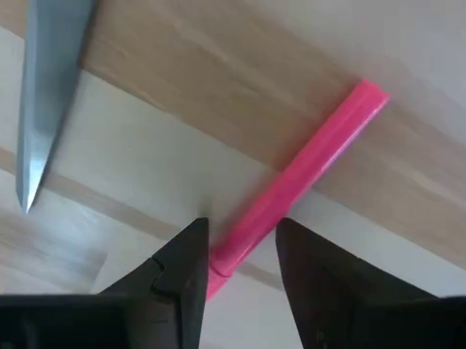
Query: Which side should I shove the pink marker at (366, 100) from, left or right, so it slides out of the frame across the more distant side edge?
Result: right
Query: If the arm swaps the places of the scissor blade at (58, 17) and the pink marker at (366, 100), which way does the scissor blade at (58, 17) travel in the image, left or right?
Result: right
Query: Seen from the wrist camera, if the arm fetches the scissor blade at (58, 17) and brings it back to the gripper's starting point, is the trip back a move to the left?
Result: no
